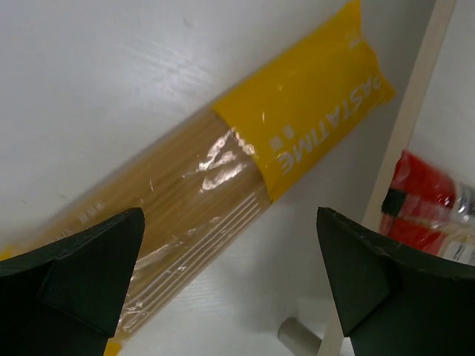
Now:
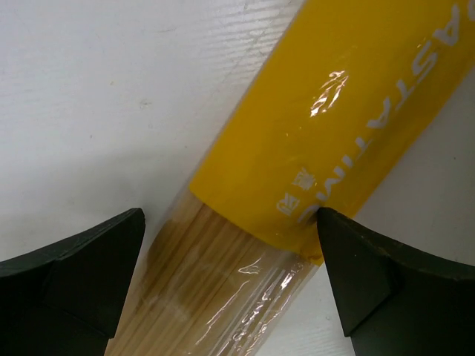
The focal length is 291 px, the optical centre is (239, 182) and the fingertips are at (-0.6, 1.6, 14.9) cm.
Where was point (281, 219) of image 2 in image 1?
[269, 151]
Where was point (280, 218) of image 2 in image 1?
[269, 150]
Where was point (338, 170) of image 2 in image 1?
[307, 138]
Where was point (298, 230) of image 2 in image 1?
[276, 167]
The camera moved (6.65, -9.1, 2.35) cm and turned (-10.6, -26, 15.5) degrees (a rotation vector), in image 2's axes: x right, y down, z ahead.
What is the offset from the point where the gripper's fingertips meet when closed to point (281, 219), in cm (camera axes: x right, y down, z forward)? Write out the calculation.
In image 1: (269, 151)
Lens distortion: small
With the camera's turn undone = (269, 151) rotated by (10.6, 26, -15.5) degrees = (403, 55)
Parallax in y = 55 - 219 = -164 px
Pixels from centre = 55 - 182 = -127 px
Depth = (focal length × move down - pixels from centre × move ahead) / parallax = (291 × (-9.1) - (-127) × 2.35) / (-164) = (-2648.1 - (-298.45)) / (-164) = -2349.65 / (-164) = 14.3 cm
Right of the camera = (x - centre x) × depth / focal length = (281 - 239) × 14.3 / 291 = 2.1 cm
Down from the camera = (y - centre y) × depth / focal length = (219 - 182) × 14.3 / 291 = 1.8 cm
From the fingertips = (right, down, depth) - fingertips = (2.1, 1.8, 14.3) - (-0.6, 1.6, 14.9) = (2.7, 0.2, -0.6) cm
Between the fingers? maybe
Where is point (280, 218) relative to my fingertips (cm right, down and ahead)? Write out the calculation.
In image 1: (269, 150)
Lens distortion: small
With the camera's turn undone = (269, 150) rotated by (10.6, 26, -15.5) degrees = (402, 54)
Parallax in y = 54 - 218 = -164 px
Pixels from centre = 54 - 182 = -128 px
Depth = (focal length × move down - pixels from centre × move ahead) / parallax = (291 × (-9.1) - (-128) × 2.35) / (-164) = (-2648.1 - (-300.8)) / (-164) = -2347.3 / (-164) = 14.3 cm
Right of the camera = (x - centre x) × depth / focal length = (280 - 239) × 14.3 / 291 = 2.0 cm
Down from the camera = (y - centre y) × depth / focal length = (218 - 182) × 14.3 / 291 = 1.8 cm
From the fingertips = (right, down, depth) - fingertips = (2.0, 1.8, 14.3) - (-0.6, 1.6, 14.9) = (2.6, 0.2, -0.6) cm
Between the fingers? maybe
